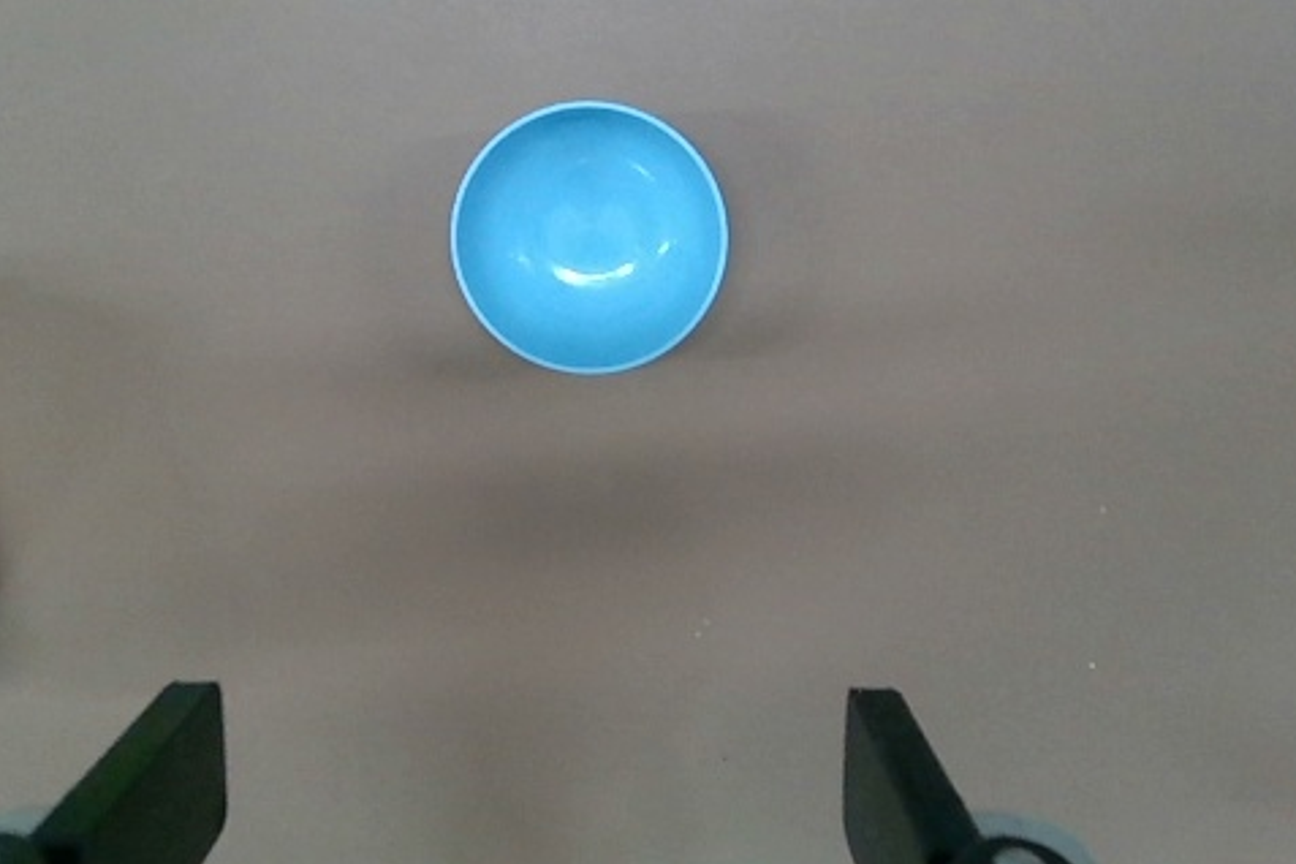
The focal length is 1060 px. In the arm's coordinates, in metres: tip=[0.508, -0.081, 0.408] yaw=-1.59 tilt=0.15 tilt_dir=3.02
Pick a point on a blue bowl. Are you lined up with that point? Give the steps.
Blue bowl: pixel (588, 213)
Spot straight below the gripper: (597, 253)
Error right in the picture ≈ -0.003 m
Error up in the picture ≈ 0.021 m
Picture right, in the arm's axes = (cos(yaw), sin(yaw)) = (cos(-1.59), sin(-1.59)) = (-0.019, -1.000)
Picture up, in the arm's axes = (-sin(yaw), cos(yaw)) = (1.000, -0.019)
Move = error right × picture right + error up × picture up = -0.003 × (-0.019, -1.000) + 0.021 × (1.000, -0.019) = (0.021, 0.003) m
New position = tip + move = (0.508, -0.081) + (0.021, 0.003) = (0.529, -0.078) m
Distance to move = √(0.021² + 0.003²) = 0.021 m
Lined up (within 0.02 m)? 0.021 ≥ 0.02, so no
